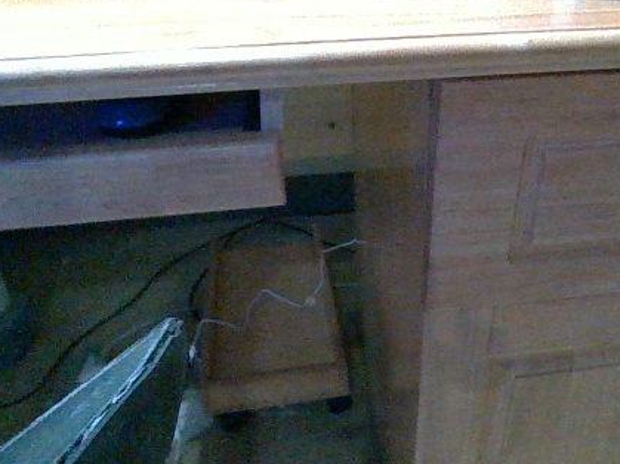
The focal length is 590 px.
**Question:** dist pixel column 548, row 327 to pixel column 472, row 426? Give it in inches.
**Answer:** 5.4 inches

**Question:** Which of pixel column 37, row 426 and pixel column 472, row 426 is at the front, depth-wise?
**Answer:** pixel column 37, row 426

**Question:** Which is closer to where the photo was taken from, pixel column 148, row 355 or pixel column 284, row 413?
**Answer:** pixel column 148, row 355

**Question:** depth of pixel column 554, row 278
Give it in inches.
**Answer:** 17.8 inches

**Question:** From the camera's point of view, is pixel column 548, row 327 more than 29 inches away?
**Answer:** no

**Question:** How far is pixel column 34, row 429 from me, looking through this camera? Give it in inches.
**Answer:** 3.0 inches

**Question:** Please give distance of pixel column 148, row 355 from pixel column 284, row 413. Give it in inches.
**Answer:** 44.3 inches

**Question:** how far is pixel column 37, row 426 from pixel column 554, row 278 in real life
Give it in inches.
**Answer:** 17.3 inches

